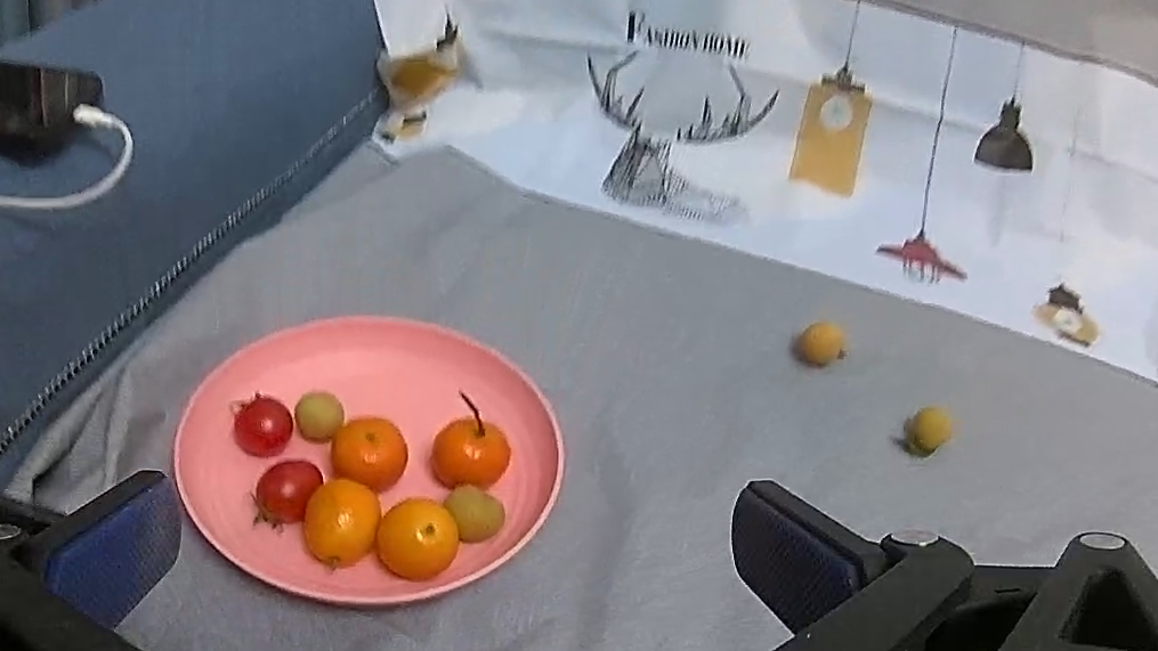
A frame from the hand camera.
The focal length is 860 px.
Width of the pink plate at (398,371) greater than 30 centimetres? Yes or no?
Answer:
no
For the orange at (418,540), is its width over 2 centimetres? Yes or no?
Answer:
yes
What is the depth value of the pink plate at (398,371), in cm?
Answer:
49.6 centimetres
